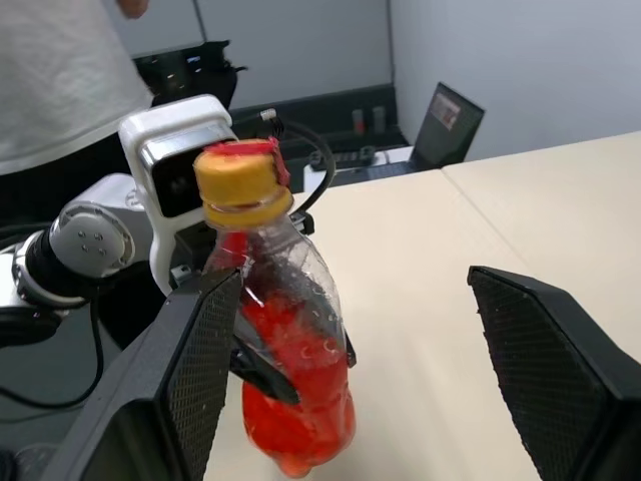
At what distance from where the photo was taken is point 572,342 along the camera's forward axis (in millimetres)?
66

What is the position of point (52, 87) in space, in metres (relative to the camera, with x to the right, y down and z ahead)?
(-0.416, -0.245, 0.599)

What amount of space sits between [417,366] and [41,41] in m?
0.676

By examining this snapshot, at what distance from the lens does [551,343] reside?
2.74 inches

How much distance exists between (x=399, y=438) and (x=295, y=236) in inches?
8.40

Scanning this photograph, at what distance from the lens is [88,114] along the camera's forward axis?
2.132 ft

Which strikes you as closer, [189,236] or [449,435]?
[189,236]

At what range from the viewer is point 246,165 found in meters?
0.118

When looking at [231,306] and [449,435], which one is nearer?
[231,306]

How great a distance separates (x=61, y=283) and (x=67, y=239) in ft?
0.144

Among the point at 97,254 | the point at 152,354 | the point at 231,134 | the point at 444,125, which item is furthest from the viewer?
the point at 444,125

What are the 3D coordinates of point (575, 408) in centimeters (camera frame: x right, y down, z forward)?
(4.2, 2.7, 6.4)

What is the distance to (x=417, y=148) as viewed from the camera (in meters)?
1.039

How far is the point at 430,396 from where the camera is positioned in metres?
0.314

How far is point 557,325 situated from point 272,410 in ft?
0.447

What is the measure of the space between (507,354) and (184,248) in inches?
5.96

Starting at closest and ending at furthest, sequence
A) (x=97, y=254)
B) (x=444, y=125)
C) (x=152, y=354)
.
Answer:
(x=152, y=354) < (x=97, y=254) < (x=444, y=125)

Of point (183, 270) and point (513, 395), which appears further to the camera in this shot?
point (183, 270)

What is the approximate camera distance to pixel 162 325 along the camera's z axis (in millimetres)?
70

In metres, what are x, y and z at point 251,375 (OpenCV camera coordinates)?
(-0.027, 0.053, 0.157)

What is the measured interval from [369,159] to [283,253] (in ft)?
3.283

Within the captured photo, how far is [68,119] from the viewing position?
63.1 centimetres

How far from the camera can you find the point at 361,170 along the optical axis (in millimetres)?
1083
